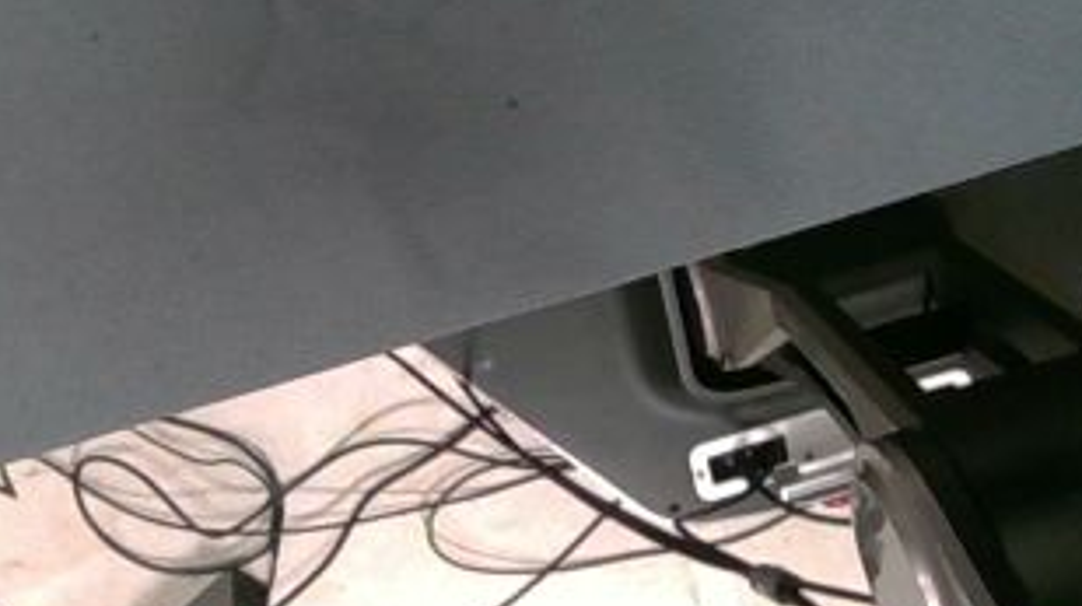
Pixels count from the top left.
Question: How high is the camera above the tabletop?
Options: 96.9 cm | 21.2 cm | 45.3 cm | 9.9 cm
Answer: 21.2 cm

